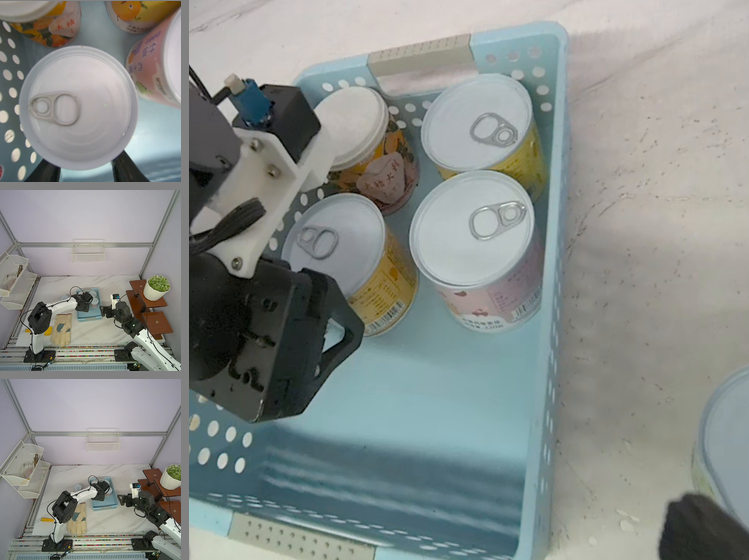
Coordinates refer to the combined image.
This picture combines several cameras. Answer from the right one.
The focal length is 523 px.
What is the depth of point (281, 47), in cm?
59.2
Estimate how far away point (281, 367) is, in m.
0.239
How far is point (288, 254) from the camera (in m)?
0.352
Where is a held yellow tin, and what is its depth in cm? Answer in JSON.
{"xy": [390, 282], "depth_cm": 34.3}
